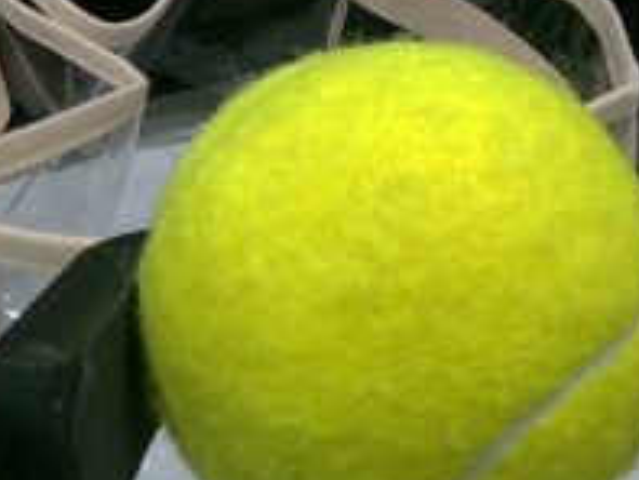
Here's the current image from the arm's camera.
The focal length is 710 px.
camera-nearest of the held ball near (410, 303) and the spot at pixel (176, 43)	held ball near (410, 303)
